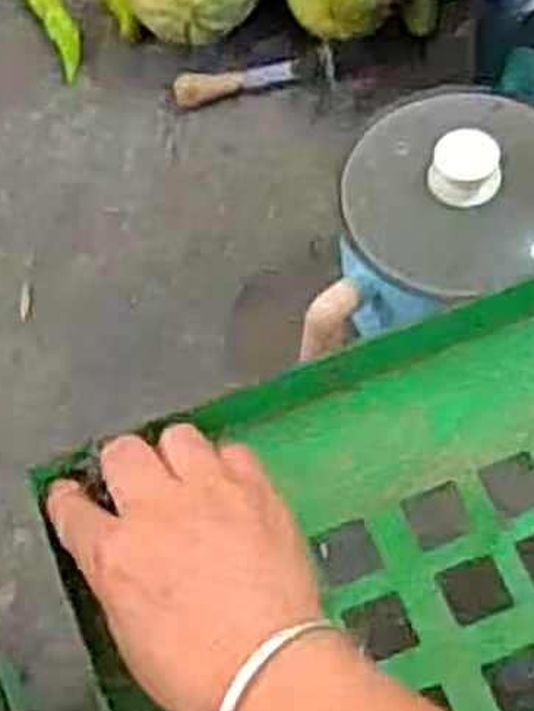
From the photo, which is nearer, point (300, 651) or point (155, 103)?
point (300, 651)

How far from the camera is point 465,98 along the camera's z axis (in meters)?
0.803

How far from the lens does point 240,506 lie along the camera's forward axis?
0.422 meters

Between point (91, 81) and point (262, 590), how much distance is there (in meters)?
0.737

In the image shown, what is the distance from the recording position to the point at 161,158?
100.2cm

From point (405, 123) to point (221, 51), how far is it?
0.291 metres

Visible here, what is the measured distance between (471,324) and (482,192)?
0.264 meters

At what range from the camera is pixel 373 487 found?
0.480 meters

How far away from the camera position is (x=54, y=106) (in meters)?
1.048

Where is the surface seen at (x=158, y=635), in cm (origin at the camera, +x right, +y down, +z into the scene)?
(-3.8, 9.8, 39.2)

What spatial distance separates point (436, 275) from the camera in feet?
2.527

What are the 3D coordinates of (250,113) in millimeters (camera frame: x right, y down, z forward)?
(-14, -203, 1011)

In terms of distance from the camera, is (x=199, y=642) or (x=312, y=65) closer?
(x=199, y=642)

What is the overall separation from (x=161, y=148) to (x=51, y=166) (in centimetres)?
9.6

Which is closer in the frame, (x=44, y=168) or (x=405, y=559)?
(x=405, y=559)

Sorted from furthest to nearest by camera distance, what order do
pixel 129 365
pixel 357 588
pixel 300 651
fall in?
pixel 129 365
pixel 357 588
pixel 300 651

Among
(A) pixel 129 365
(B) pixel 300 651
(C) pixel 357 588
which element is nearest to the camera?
(B) pixel 300 651

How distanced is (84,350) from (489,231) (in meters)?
0.331

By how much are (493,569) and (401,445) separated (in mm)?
66

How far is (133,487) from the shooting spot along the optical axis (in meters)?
0.423

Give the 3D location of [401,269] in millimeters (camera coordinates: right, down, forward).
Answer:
(90, -56, 779)

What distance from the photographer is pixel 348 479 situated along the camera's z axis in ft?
1.579

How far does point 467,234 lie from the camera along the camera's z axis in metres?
0.764
